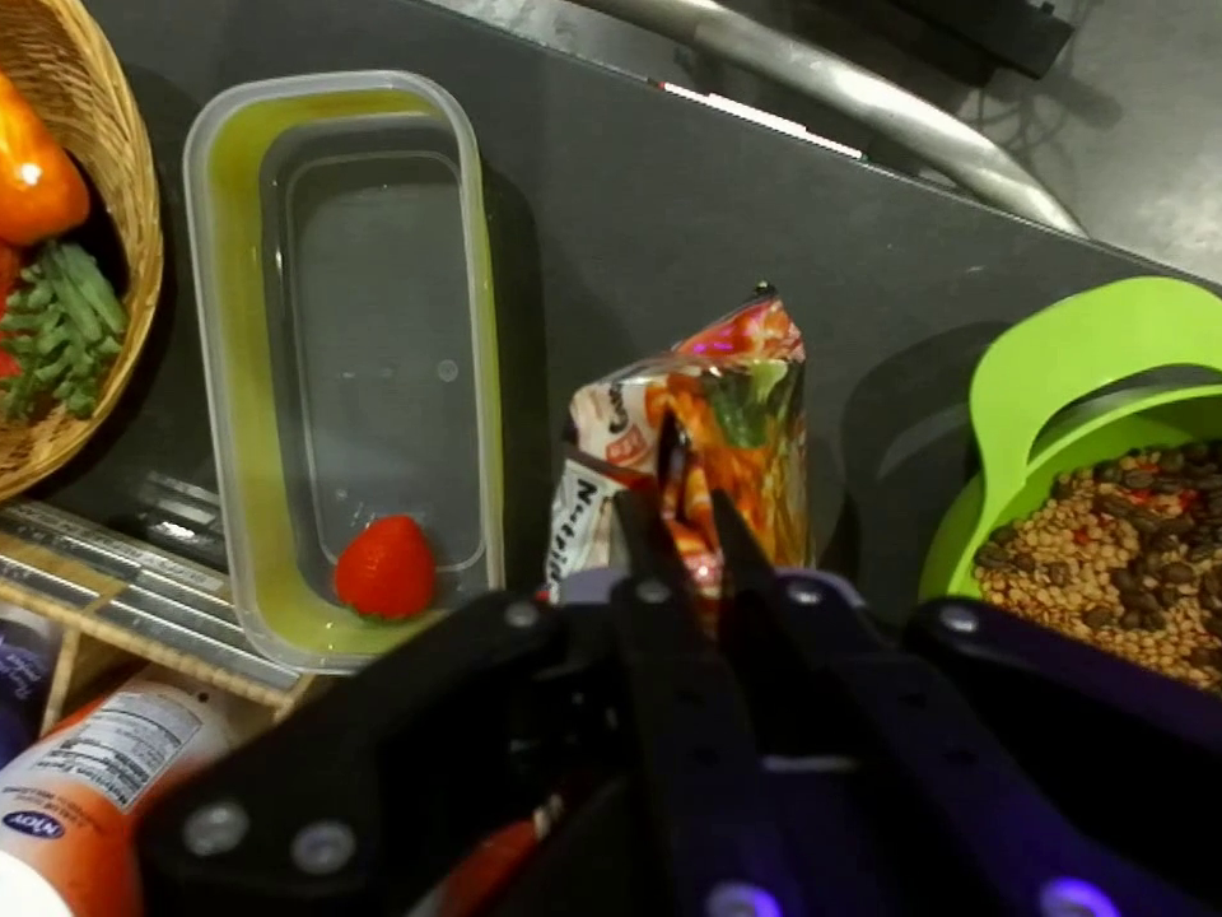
Q1. After rotating the frame by 180°, which direction from the shiny food packet located at (689, 422), left or right, would you look to find the orange carrot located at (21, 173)?
A1. right

Q2. If a torch held at the camera lights two identical objects, which ends up lit more strongly, the strawberry located at (388, 564) or the shiny food packet located at (689, 422)?
A2. the shiny food packet

Q3. Is a rightward sweep from the image centre the one that risks meeting the wicker basket located at (43, 40)?
A3. no

Q4. Reading this image like a line of Arabic text, which would you reach first, the shiny food packet located at (689, 422) or the strawberry located at (388, 564)?
A4. the shiny food packet

Q5. To stop the strawberry located at (388, 564) from being pushed sideways into the orange carrot, which side of the strawberry located at (388, 564) should a stopper go on, left or right, as the camera sees it?
A5. left

Q6. Suppose the gripper picks items starting from the bottom of the frame and working up. Which of the strawberry located at (388, 564) or the orange carrot does it pick first?
A6. the strawberry

